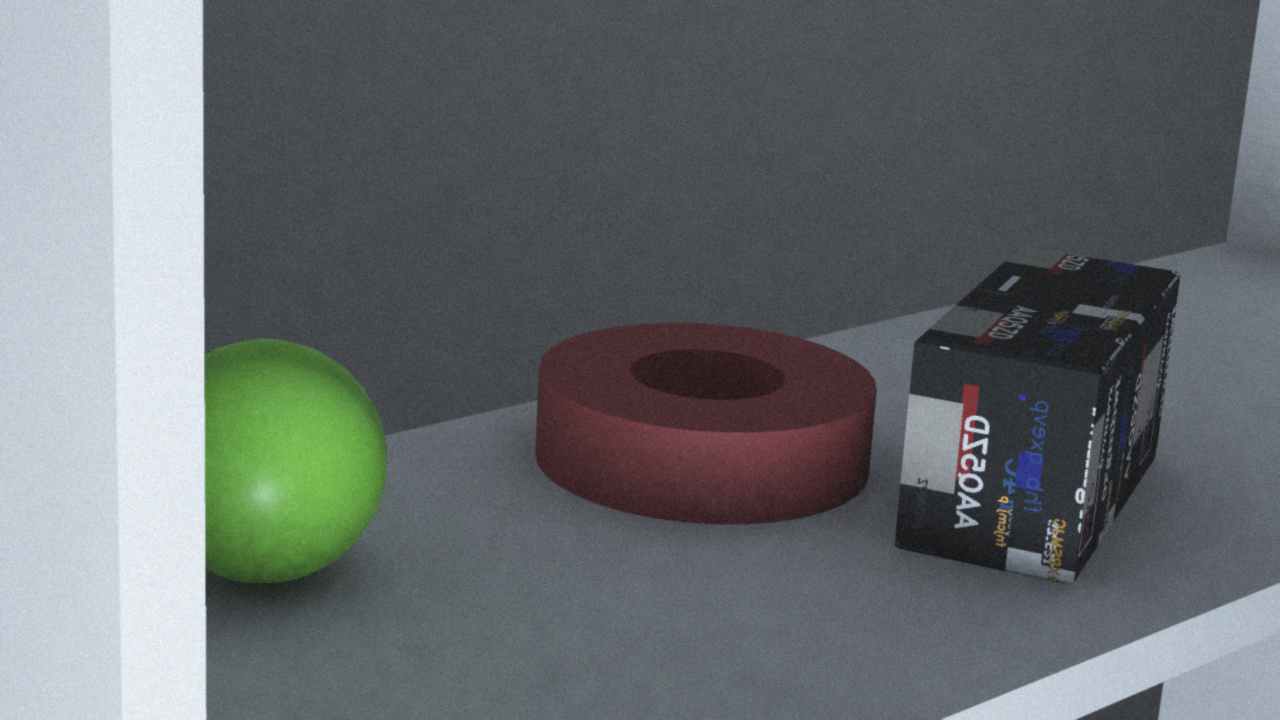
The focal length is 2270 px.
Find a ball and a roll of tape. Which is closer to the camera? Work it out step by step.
Ball: pixel (286, 461), depth ≈ 37.9 cm
Roll of tape: pixel (704, 441), depth ≈ 43.4 cm
Compare the depths: 37.9 < 43.4
Closer to the camera: ball
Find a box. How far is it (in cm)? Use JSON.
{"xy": [1035, 412], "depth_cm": 41.4}
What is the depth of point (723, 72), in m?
3.09
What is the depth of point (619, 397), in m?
0.45
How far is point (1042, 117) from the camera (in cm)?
288.4
